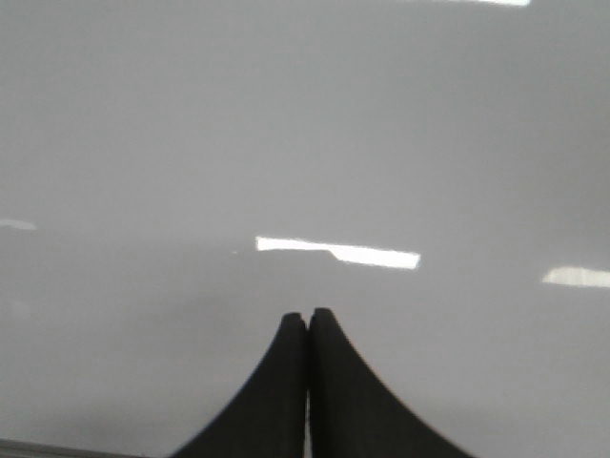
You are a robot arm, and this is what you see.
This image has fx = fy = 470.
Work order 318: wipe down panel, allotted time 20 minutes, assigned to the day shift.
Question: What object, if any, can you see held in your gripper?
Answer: No object visible

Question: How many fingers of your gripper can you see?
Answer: I can see two fingers.

Question: What's the straight distance from the spot at <520, 114> over to the spot at <221, 359>, in mm?
Answer: 156

Question: For this image, determine the depth of the spot at <287, 143>. Give it in mm.
Answer: 188

Question: how far the spot at <287, 143> from the spot at <513, 441>
Give it in mm.
Answer: 146

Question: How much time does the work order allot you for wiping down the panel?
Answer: 20 minutes

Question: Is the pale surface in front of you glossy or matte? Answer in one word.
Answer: Glossy

